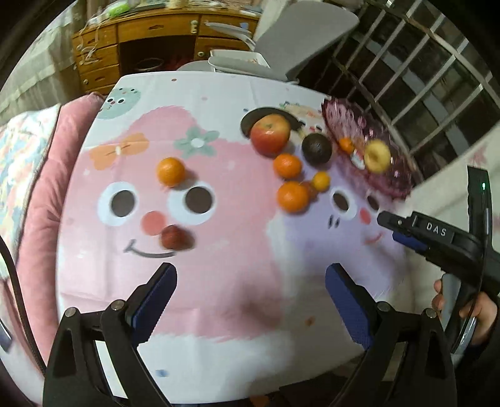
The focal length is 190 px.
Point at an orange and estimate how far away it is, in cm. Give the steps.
Pixel: (292, 195)
Endpoints: (276, 197), (308, 197)
Size in the image = 308 - 276 = 32 px
Actual size ≈ 4.6 cm
Depth = focal length · actual size / size in the image = 190 · 4.6 / 32 = 27.3 cm
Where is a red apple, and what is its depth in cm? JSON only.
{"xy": [269, 135], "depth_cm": 27.4}
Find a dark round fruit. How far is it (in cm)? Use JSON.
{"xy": [316, 147], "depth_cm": 29.6}
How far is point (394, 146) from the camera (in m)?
0.375
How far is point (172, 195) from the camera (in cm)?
25.0
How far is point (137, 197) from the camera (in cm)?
23.6
